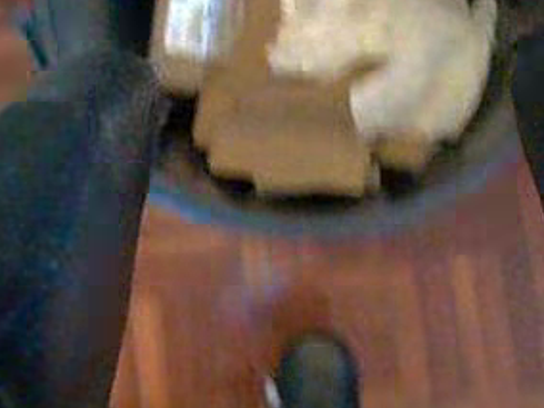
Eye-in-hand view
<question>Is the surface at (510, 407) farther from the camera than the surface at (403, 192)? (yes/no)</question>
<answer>Yes</answer>
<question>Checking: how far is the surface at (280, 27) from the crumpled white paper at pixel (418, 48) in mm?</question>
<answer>About 98 mm.</answer>
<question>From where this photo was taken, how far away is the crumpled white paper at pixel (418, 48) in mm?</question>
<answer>521 mm, roughly.</answer>
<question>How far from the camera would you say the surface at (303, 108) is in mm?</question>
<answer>The depth is 525 mm.</answer>
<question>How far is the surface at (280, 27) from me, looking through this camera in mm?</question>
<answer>Depth: 537 mm.</answer>
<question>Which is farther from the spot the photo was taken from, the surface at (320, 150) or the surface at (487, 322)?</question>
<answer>Farther: the surface at (487, 322)</answer>
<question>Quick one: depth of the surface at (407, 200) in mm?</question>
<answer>462 mm or so.</answer>
